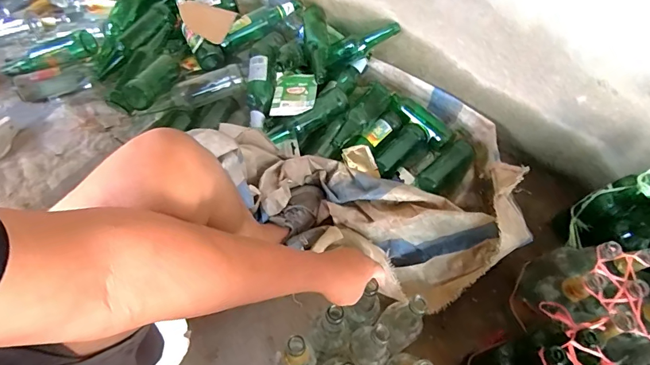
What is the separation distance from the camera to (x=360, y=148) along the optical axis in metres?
1.00

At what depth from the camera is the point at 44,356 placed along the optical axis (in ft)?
1.15

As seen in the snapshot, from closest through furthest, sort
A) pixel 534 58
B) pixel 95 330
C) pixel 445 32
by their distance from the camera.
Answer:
pixel 95 330
pixel 534 58
pixel 445 32

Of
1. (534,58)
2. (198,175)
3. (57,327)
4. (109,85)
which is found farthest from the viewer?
(109,85)

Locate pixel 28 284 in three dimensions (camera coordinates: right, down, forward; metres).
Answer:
(-0.171, 0.059, 0.233)

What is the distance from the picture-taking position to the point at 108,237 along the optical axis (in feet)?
0.98

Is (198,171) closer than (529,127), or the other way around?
(198,171)

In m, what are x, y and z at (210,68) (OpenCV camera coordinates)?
(-0.307, -0.306, 1.079)

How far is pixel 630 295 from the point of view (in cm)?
66.9

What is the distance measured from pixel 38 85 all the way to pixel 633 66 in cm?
145.4

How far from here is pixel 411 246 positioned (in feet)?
2.94

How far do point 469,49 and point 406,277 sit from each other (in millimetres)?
585

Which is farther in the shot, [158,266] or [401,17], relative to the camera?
[401,17]

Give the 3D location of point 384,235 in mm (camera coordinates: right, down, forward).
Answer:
(132, 117, 897)

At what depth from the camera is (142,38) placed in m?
1.12

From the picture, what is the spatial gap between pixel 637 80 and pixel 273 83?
2.644 ft

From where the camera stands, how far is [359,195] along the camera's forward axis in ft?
2.88

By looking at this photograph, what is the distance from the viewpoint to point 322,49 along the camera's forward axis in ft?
3.63

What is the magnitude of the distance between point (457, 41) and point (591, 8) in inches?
11.75

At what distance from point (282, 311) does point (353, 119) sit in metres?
0.48

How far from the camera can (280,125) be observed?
3.176 ft

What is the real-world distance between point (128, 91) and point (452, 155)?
0.81 m

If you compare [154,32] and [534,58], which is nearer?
[534,58]
